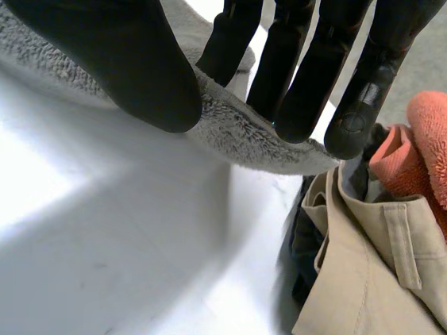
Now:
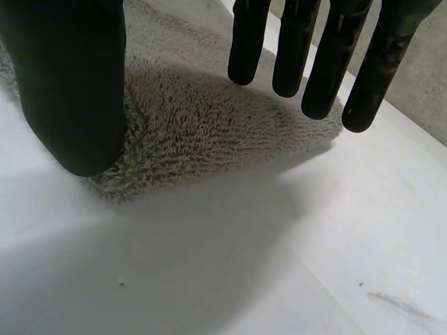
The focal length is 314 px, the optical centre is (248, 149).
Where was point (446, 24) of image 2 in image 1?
out of view
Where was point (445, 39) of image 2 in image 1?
out of view
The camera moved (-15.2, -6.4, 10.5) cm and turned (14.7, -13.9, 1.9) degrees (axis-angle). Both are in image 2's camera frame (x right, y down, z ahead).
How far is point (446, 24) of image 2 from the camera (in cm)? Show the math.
In image 1: out of view, so can't triangulate
Estimated depth ~ 54.9 cm
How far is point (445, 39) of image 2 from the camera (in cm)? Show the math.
In image 1: out of view, so can't triangulate
Estimated depth ~ 55.4 cm
